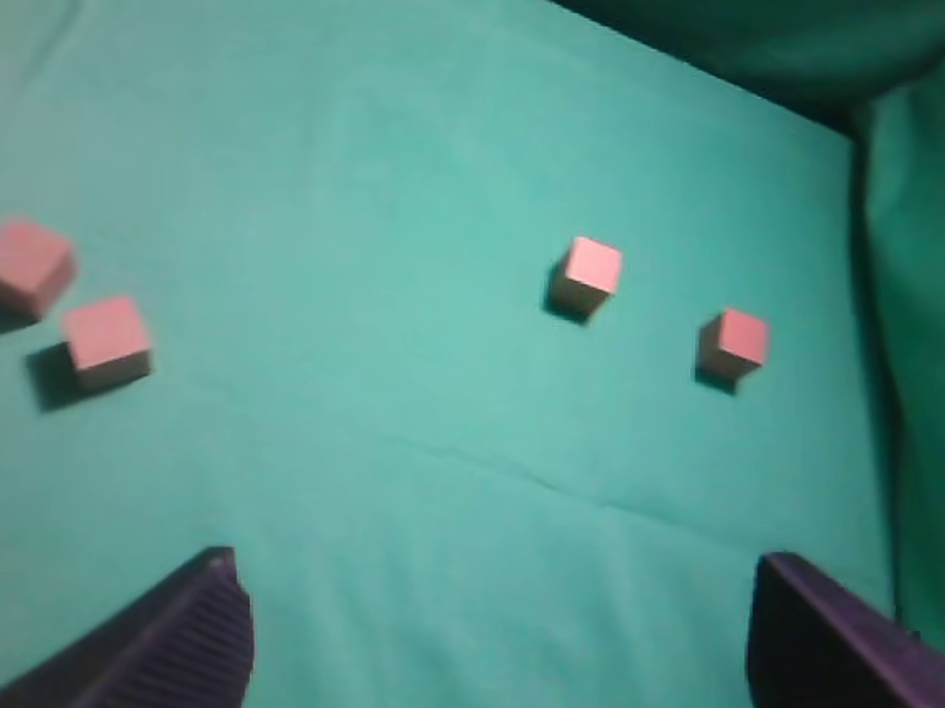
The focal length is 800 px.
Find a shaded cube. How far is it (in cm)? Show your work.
Pixel: (735, 340)
Endpoints: (701, 333), (766, 358)
Span in pixels = sqrt((766 - 701)**2 + (358 - 333)**2) = 70 px
True span ~ 4.1 cm
Depth = focal length * true span / span in pixels = 800 * 4.1 / 70 = 46.9 cm
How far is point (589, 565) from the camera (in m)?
0.430
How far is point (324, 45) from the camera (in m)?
0.513
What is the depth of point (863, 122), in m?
0.637
